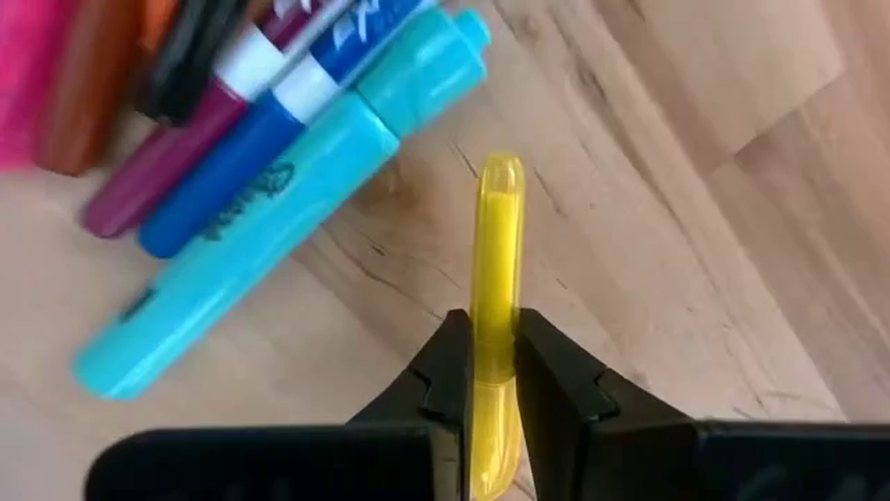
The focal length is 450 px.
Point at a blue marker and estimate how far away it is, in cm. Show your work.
Pixel: (356, 36)
Opposite edges: (262, 96), (298, 134)
Apparent span = sqrt((298 - 262)^2 + (134 - 96)^2) = 52 px
Physical span: about 1.1 cm
Distance = focal length * physical span / apparent span = 450 * 1.1 / 52 = 9.5 cm
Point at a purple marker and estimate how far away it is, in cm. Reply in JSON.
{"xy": [270, 46], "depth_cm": 9.6}
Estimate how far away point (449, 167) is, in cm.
11.7
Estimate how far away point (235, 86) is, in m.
0.097
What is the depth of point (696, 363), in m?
0.140
